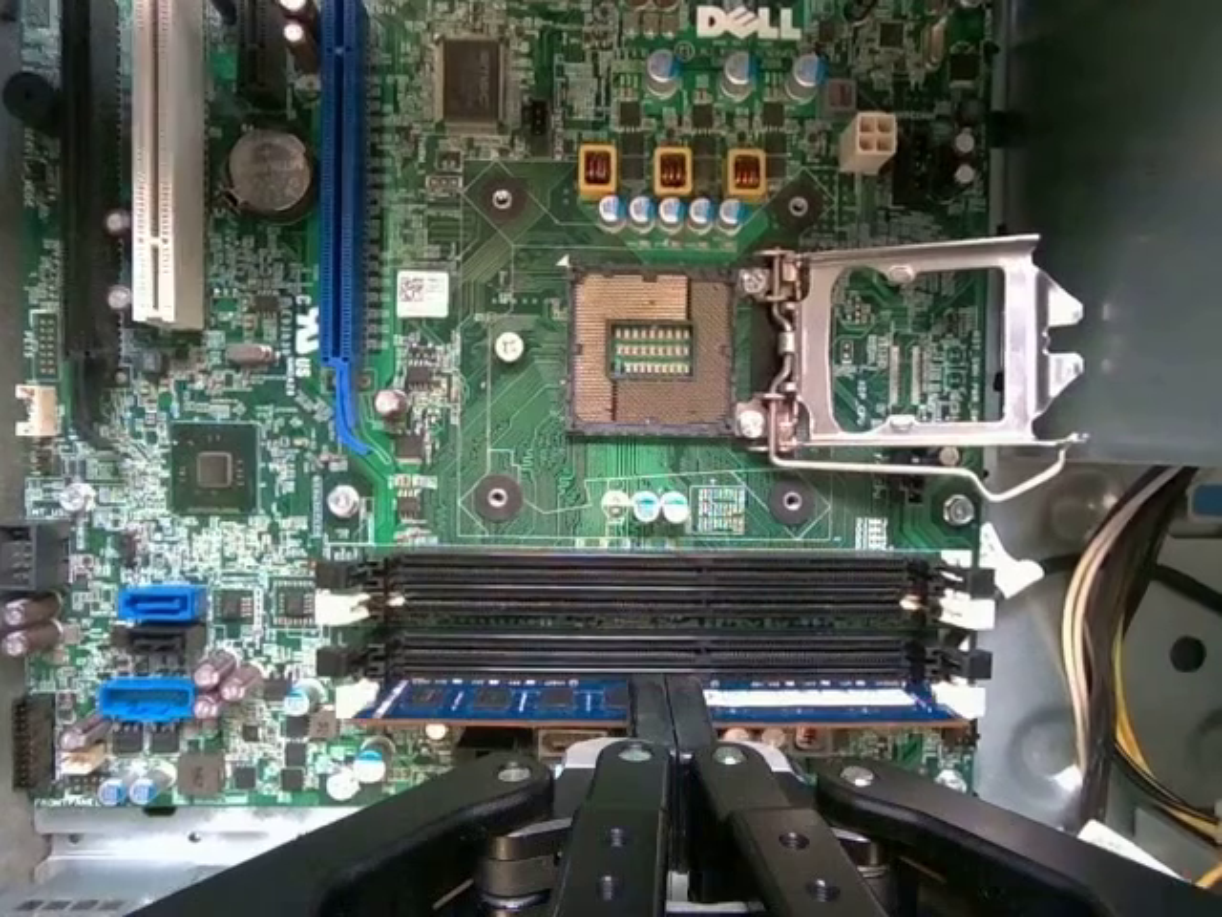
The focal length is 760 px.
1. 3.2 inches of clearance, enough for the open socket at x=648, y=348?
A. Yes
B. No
A.
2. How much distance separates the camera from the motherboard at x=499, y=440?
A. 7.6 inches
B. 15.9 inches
A.
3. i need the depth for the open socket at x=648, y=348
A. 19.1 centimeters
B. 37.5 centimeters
A.
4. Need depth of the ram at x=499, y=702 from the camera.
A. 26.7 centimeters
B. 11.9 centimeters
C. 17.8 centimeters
C.
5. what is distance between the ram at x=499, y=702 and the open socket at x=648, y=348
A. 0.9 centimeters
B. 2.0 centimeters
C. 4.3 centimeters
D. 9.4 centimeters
D.
